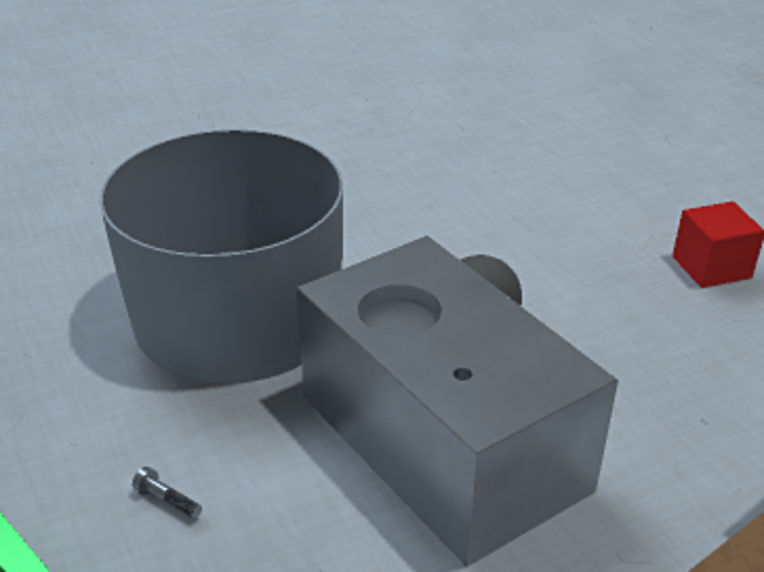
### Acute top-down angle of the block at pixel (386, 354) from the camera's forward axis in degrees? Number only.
35

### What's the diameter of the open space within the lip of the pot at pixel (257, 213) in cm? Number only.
10.6

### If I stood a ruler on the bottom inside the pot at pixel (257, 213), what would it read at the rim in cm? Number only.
6.9

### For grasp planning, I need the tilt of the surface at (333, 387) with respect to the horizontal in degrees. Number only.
90

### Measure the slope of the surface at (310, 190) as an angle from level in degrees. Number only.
88

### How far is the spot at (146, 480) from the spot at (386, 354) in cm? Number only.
11.2

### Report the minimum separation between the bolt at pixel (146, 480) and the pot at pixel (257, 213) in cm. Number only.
6.2

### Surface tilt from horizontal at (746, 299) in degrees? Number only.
0

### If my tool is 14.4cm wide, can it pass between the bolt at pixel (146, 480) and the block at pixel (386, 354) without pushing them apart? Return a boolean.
False

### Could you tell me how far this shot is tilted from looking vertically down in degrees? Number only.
54

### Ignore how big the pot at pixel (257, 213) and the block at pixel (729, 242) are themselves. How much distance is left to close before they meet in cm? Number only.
17.9

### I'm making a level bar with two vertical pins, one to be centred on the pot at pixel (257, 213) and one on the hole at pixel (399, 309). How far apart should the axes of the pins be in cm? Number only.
10.9

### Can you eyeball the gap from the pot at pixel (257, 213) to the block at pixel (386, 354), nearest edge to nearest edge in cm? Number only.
1.6

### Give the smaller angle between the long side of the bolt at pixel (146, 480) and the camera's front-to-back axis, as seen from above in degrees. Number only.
55

